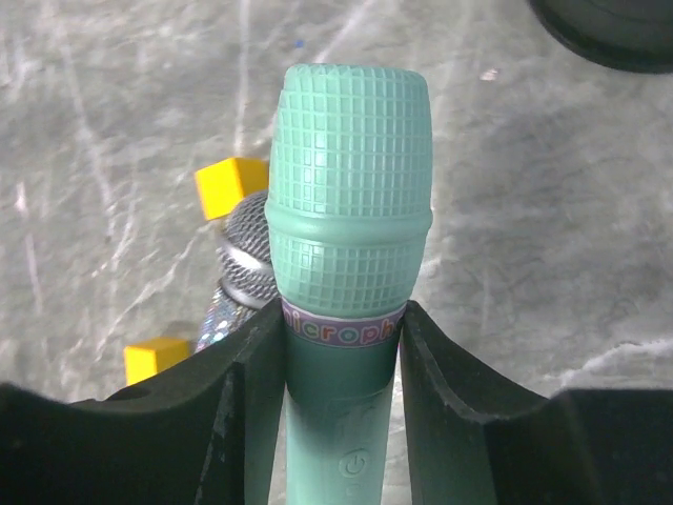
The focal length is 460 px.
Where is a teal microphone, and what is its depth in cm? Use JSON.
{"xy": [351, 157], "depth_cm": 9.9}
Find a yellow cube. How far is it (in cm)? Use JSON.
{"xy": [154, 355], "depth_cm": 25.2}
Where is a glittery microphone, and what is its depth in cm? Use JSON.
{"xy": [246, 288], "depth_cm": 19.4}
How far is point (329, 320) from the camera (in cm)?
11.5
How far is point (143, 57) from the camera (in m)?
0.27
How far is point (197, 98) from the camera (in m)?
0.25
